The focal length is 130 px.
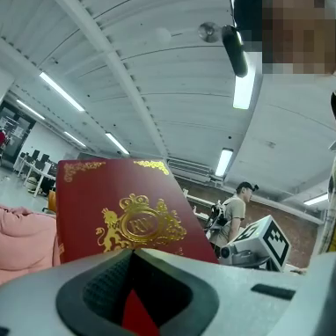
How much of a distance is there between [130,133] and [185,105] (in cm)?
204.1

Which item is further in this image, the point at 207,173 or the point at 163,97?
the point at 207,173

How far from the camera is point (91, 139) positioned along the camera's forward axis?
184.96 inches

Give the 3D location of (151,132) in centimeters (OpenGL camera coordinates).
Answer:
(-39.1, 86.6, -319.4)

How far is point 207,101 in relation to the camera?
83.50 inches

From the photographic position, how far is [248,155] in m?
2.905

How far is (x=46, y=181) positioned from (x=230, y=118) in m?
4.676

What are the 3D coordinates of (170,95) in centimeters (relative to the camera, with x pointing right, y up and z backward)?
(7.9, 123.9, -221.4)

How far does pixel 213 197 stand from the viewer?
164.27 inches

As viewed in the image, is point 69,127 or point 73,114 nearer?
point 73,114

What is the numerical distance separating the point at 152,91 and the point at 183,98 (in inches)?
21.15

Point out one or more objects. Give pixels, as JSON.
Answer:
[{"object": "cover", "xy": [125, 219]}]

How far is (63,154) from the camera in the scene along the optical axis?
13.662ft

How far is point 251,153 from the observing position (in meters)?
2.810

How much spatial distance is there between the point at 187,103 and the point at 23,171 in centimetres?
566.8

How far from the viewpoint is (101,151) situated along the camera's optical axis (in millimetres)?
4812

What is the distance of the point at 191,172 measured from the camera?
4.252 m

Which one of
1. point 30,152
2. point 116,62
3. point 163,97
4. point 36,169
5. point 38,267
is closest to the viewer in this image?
point 38,267
